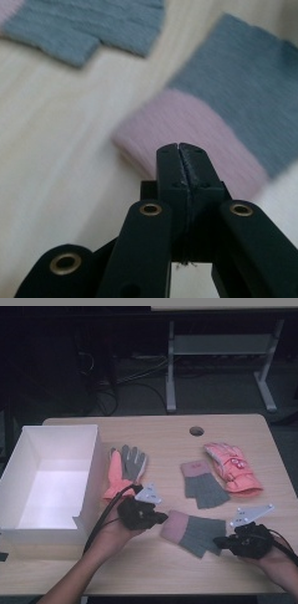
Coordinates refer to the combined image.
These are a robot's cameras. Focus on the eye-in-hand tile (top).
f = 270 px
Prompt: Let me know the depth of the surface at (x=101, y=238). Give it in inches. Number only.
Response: 5.6

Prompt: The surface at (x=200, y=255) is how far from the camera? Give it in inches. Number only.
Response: 3.1

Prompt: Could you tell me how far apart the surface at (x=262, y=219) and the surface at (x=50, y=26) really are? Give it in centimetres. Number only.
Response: 20.4

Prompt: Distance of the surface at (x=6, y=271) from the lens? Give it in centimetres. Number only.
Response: 13.4

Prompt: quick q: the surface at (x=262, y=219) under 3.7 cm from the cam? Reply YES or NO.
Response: NO

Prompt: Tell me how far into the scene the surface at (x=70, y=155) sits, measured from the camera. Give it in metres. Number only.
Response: 0.162

